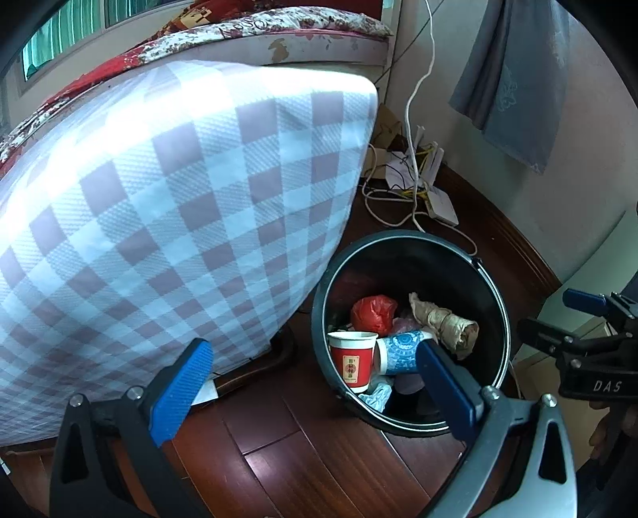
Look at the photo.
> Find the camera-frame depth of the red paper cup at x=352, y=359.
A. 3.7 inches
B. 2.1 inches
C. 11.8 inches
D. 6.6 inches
C
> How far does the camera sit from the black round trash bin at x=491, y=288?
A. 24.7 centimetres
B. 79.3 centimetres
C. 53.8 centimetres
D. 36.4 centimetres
A
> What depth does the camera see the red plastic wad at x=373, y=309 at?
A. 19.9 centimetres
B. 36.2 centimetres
B
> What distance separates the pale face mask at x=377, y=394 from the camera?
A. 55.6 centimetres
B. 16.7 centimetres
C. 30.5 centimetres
C
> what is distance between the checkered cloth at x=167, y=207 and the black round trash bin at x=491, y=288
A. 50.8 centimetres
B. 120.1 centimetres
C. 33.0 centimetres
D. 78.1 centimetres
C
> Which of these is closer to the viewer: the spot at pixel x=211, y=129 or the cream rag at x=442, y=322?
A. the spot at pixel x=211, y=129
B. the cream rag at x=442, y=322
A
